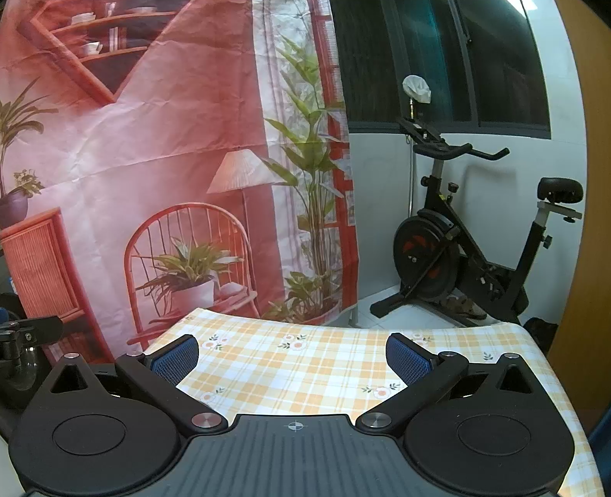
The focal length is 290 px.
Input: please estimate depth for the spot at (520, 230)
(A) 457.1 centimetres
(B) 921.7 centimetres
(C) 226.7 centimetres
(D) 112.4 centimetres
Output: D
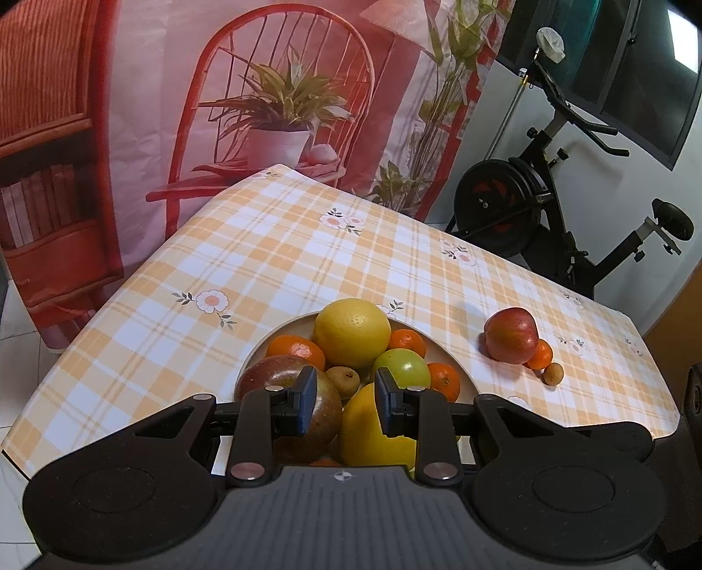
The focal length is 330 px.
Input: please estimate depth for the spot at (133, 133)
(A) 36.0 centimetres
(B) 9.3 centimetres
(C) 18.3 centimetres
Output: A
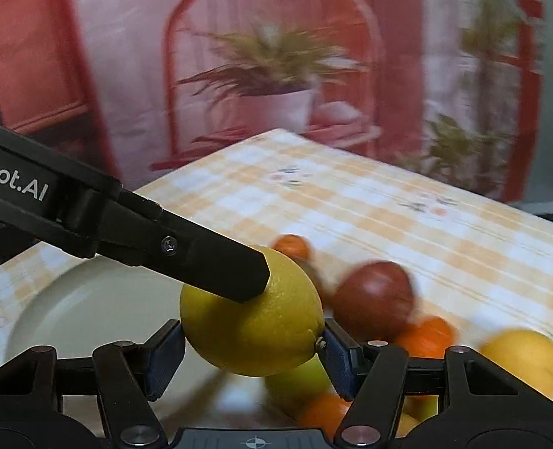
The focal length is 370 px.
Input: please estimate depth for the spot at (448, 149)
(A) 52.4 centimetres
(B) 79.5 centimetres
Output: B
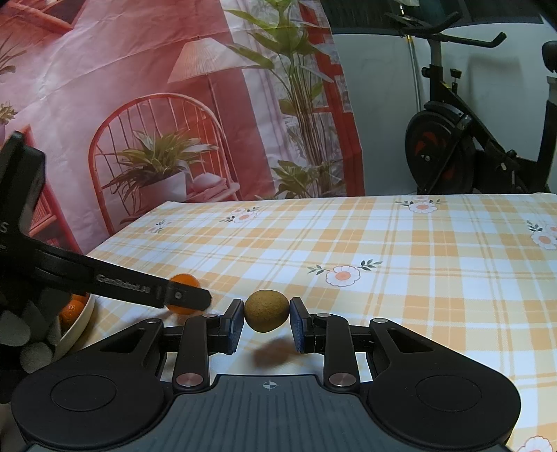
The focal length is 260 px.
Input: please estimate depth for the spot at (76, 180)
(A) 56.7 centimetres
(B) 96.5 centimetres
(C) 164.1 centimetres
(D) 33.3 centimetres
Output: A
